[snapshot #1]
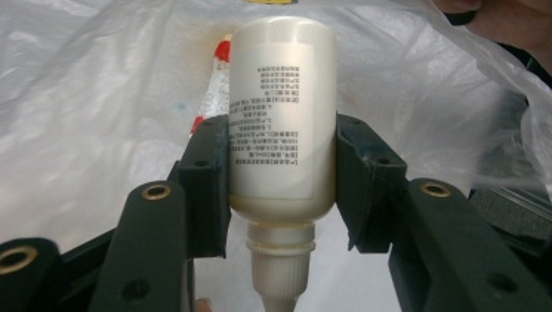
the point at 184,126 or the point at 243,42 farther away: point at 184,126
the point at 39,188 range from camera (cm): 19.8
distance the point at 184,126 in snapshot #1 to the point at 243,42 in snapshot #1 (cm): 17.6
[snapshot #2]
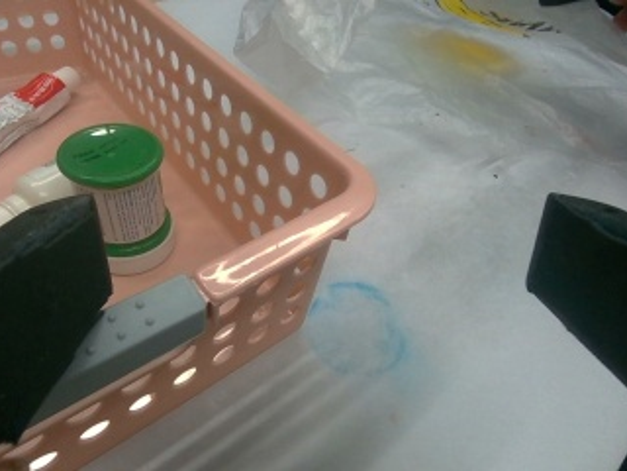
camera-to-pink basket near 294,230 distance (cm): 11.4
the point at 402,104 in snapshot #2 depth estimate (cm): 34.1
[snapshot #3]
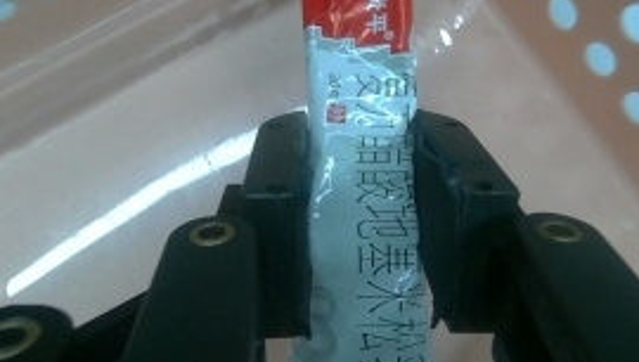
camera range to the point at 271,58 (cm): 14.9
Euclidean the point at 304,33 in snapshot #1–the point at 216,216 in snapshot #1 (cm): 5.0
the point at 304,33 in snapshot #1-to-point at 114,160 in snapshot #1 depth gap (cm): 14.0
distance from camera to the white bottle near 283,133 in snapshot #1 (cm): 8.0
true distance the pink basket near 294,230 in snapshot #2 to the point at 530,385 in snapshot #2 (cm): 14.1
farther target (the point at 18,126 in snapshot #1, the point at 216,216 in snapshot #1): point at 18,126 in snapshot #1
